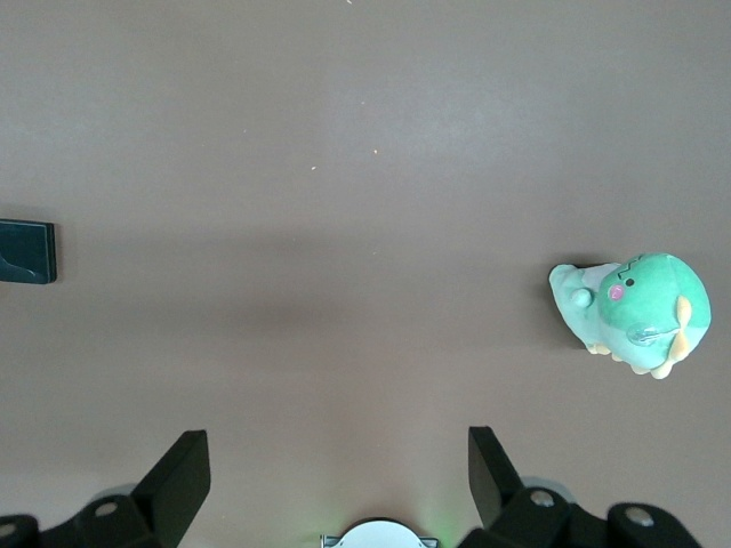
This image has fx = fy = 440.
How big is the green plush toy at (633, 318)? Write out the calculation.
True size ≈ 16.2 cm
Endpoints: (569, 327), (710, 309)
Size in the image = √((710 - 569)² + (327 - 309)²) = 142 px
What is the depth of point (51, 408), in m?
0.652
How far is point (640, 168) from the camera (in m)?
0.574
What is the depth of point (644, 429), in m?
0.662
